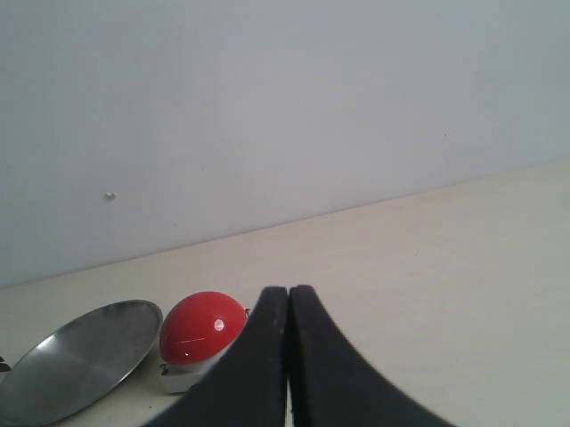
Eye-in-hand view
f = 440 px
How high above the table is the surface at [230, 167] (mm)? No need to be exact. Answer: The surface at [230, 167] is 117 millimeters above the table.
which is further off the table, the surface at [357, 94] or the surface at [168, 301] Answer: Of the surface at [357, 94] and the surface at [168, 301], the surface at [357, 94] is higher.
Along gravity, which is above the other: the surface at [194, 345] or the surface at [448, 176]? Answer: Of the surface at [194, 345] and the surface at [448, 176], the surface at [194, 345] is higher.
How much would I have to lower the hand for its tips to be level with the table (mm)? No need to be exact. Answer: To bring its tips level with the table, the hand must descend 224 millimeters.
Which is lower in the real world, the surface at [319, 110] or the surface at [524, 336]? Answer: The one that's lower is the surface at [524, 336].
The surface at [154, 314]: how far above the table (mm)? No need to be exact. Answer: The surface at [154, 314] is 15 millimeters above the table.
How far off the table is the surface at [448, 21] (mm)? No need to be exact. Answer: Measured up from the table, the surface at [448, 21] is at 230 millimeters.
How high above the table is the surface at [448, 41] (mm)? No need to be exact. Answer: Measured up from the table, the surface at [448, 41] is at 206 millimeters.
